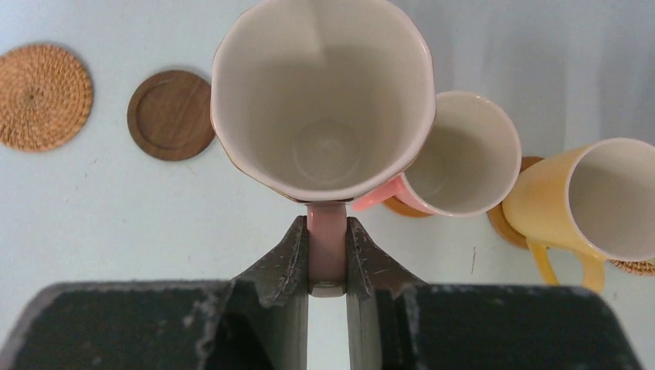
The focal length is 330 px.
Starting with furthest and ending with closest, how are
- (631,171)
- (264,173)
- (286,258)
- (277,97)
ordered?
(631,171) > (277,97) > (264,173) > (286,258)

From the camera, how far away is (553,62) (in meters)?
0.335

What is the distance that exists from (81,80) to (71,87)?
12 mm

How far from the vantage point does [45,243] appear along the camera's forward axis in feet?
1.027

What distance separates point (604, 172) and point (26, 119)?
0.509m

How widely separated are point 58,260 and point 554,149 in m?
0.493

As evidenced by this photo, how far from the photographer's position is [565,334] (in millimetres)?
31

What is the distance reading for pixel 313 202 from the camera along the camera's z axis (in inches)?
4.59

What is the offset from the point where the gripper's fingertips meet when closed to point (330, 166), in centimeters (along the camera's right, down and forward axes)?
(0.1, -2.7, 1.6)

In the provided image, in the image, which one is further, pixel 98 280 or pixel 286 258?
pixel 98 280

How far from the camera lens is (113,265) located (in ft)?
1.024

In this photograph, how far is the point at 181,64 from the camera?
1.080 feet

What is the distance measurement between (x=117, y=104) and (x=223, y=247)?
0.177 meters

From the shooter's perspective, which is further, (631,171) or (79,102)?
(79,102)

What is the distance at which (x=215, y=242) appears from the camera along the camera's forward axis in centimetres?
31.5

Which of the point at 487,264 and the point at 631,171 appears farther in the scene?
the point at 487,264

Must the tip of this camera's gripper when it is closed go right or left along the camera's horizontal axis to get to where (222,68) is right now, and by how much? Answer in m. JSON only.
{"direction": "left", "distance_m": 0.038}

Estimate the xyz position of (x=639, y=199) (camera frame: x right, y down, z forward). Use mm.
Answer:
(222, 9, 236)

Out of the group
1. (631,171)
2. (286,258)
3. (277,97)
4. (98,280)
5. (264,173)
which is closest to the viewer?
(286,258)

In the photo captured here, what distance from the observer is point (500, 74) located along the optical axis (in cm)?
33.3

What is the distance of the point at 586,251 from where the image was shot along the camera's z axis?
0.716ft

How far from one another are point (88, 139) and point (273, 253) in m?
0.318

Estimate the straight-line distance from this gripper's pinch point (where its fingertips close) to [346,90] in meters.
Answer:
0.063

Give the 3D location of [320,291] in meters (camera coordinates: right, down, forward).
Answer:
(-0.003, 0.039, 0.124)

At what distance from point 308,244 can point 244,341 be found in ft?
0.232

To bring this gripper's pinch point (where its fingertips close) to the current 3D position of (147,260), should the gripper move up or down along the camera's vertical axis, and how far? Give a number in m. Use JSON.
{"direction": "down", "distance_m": 0.053}

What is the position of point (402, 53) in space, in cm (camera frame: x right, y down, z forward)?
(2.7, -5.1, 12.6)
